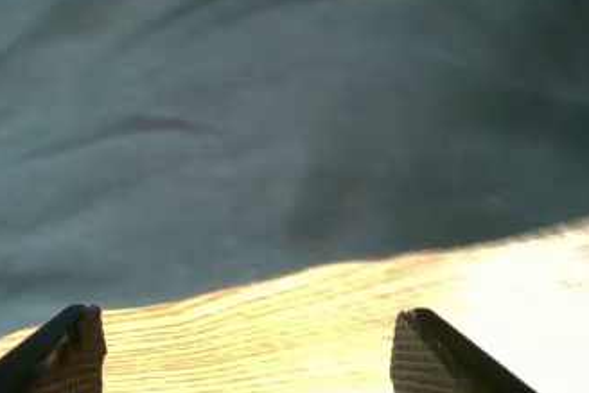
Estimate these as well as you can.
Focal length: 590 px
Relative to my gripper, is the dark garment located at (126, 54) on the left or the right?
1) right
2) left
2
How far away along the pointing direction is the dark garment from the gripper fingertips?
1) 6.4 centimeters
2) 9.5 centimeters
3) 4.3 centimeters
2
